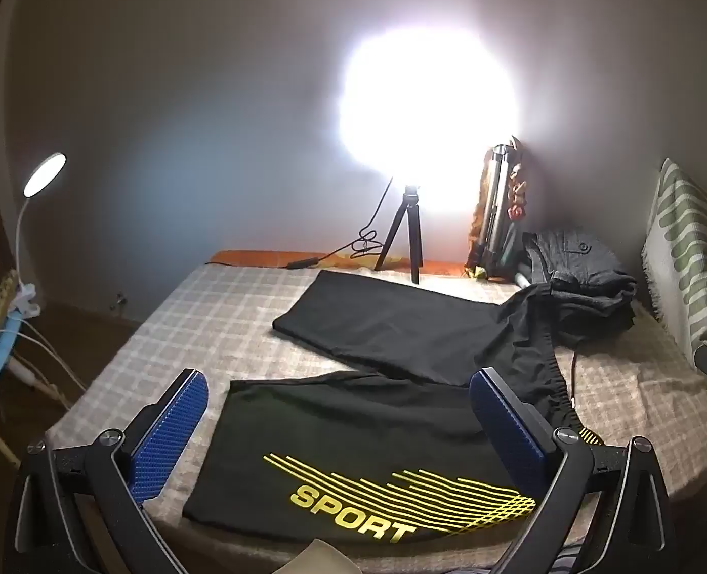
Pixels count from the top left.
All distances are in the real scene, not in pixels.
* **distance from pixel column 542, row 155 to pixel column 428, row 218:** 30.4cm.
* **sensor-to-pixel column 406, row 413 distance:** 34.2cm.
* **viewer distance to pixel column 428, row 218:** 66.5cm.
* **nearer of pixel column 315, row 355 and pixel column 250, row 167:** Pixel column 315, row 355.
